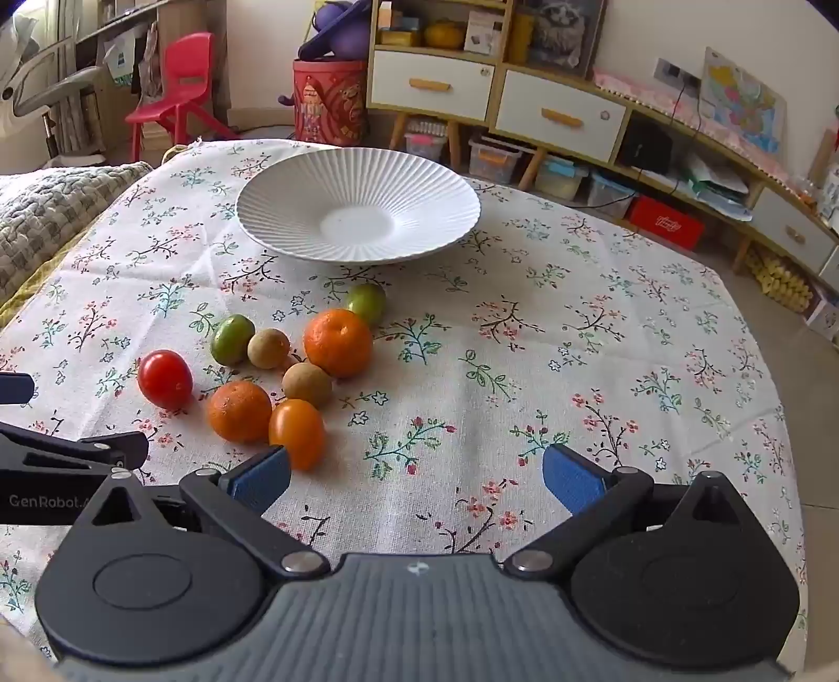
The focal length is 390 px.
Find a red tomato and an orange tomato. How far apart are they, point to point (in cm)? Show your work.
Red tomato: at (164, 379), depth ≈ 18.8 cm
Orange tomato: at (297, 433), depth ≈ 18.4 cm
Difference across the image ≈ 8.8 cm
Depth difference = 18.8 − 18.4 = 0.4 cm
Total distance = √(difference across the image² + depth difference²) = √(8.8² + 0.4²) = 8.8 cm
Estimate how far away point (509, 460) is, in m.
0.215
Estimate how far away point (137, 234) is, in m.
0.307
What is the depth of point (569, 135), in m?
0.937
